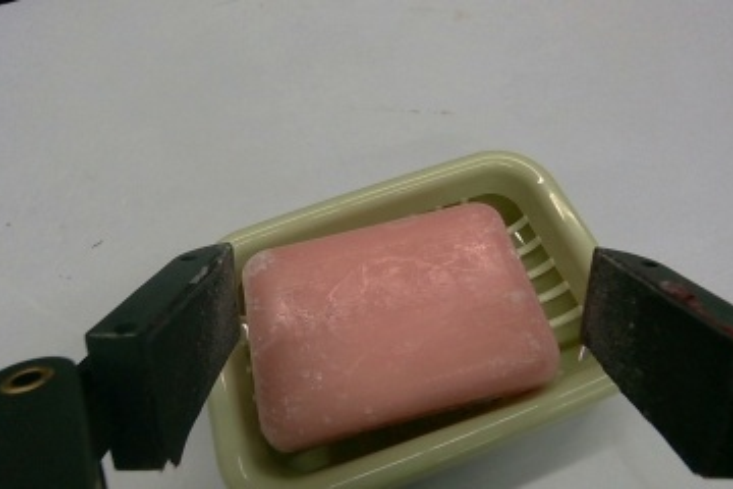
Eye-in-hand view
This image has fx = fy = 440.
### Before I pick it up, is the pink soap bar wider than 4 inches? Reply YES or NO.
NO

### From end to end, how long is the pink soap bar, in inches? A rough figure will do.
3

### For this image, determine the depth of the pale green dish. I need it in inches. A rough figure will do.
4

